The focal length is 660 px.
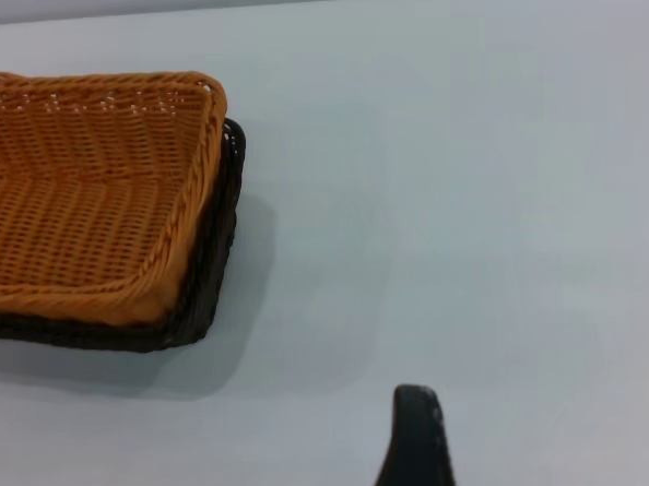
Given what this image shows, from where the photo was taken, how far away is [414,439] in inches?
3.97

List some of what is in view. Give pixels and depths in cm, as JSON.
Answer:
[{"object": "black basket", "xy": [213, 279], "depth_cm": 47.6}, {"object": "brown basket", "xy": [77, 224], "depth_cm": 56.0}]

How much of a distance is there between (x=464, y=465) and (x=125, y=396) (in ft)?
0.826

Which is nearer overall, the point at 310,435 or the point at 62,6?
the point at 310,435

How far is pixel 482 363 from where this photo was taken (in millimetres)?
482

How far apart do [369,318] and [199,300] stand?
13.2cm

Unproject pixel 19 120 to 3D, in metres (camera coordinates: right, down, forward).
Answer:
(-0.255, -0.102, 0.560)

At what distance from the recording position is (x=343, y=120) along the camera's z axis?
61.4 cm

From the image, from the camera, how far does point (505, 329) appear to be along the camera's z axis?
0.493 meters

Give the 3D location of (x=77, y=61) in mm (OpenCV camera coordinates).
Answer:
(-257, -189, 698)

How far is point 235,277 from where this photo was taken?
0.542 meters

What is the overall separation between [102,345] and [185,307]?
0.060 meters

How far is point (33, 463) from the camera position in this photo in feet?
1.580

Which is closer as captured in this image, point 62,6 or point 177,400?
point 177,400

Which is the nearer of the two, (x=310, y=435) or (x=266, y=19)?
(x=310, y=435)

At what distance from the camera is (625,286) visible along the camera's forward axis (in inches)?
19.64

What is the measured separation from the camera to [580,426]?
17.74 inches

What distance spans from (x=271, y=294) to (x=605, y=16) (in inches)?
16.51
